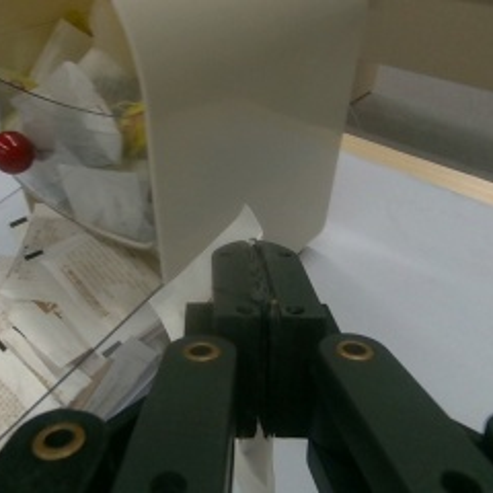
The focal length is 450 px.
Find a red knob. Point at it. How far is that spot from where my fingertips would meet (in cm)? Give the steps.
Where the fingertips would meet: at (244, 272), depth ≈ 11.2 cm
Red knob: at (11, 148), depth ≈ 17.6 cm
Forward = object depth − fingertip depth = 17.6 − 11.2 = 6.4 cm
Right of the fingertips ≈ -8.7 cm
Down from the fingertips ≈ -4.5 cm
Distance = √(forward² + right² + down²) = √(6.4² + (-8.7)² + (-4.5)²) = 11.7 cm
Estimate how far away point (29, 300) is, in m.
0.219
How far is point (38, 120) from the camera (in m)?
0.167
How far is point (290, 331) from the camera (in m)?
0.076
